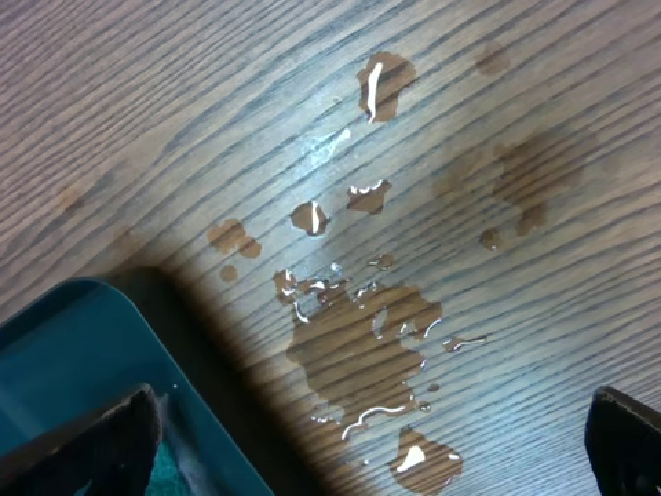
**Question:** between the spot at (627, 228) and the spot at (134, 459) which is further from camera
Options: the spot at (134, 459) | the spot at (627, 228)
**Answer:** the spot at (627, 228)

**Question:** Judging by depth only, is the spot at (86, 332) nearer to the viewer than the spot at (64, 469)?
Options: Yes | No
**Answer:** No

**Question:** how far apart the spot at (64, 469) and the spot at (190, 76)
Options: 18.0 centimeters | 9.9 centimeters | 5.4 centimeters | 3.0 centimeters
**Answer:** 18.0 centimeters

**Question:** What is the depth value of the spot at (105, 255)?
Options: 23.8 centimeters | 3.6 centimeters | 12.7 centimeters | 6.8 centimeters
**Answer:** 23.8 centimeters

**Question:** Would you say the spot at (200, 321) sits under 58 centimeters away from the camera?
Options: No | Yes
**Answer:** Yes

